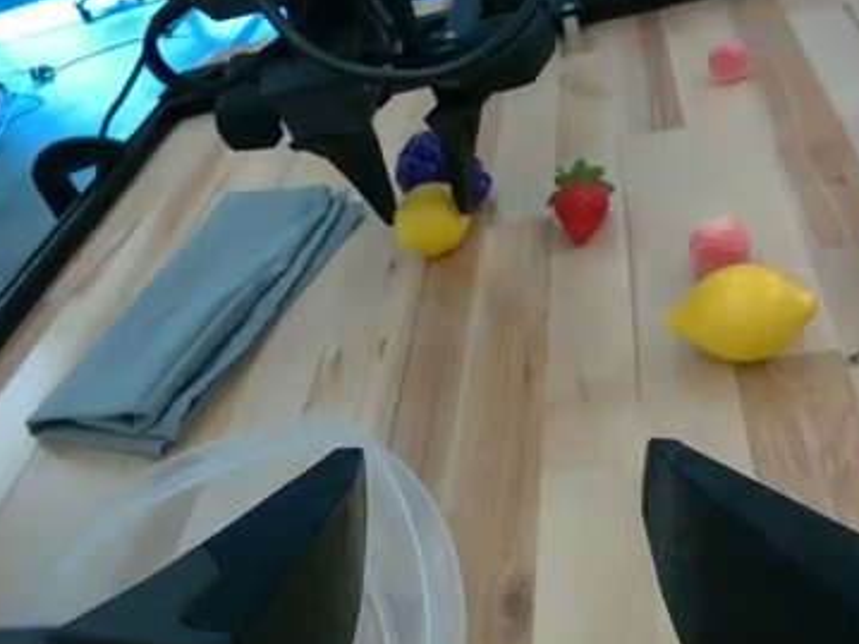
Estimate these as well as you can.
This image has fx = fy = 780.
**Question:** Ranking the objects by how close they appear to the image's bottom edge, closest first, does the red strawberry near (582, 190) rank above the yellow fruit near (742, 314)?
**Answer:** no

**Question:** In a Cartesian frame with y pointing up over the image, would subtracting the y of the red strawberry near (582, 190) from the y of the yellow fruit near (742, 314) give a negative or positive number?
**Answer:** negative

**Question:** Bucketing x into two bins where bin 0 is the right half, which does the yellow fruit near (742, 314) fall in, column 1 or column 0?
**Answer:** column 0

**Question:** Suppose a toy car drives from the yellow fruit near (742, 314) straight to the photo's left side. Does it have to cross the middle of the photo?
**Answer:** yes

